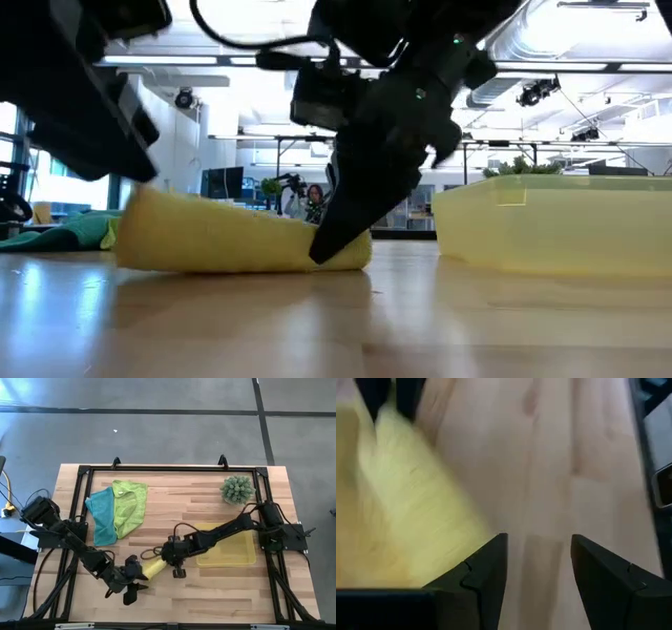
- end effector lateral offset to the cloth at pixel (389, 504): Left by 9.1 cm
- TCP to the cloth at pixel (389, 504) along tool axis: 3.0 cm
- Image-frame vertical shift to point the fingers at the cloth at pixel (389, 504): Up
